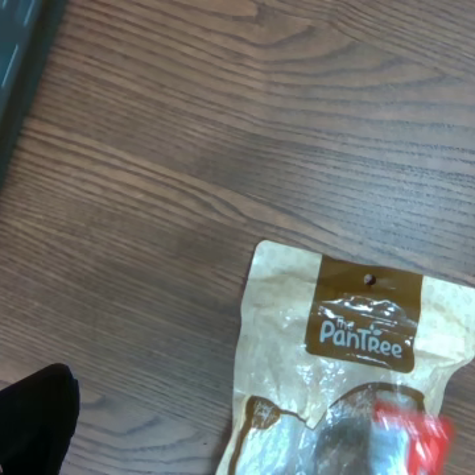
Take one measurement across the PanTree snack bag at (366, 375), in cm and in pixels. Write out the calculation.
Real size ≈ 13.9 cm
Endpoints: (236, 357), (444, 387)
Size in pixels = sqrt((444 - 236)^2 + (387 - 357)^2) = 210 px
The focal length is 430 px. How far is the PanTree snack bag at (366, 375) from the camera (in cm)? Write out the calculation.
Distance from the camera = focal length * real size / size in pixels = 430 * 13.9 / 210 = 28.5 cm
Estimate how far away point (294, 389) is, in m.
0.270
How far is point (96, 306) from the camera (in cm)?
28.9
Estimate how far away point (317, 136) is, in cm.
28.6
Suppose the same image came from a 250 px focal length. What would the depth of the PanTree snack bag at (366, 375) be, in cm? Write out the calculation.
Distance from the camera = focal length * real size / size in pixels = 250 * 13.9 / 210 = 16.5 cm
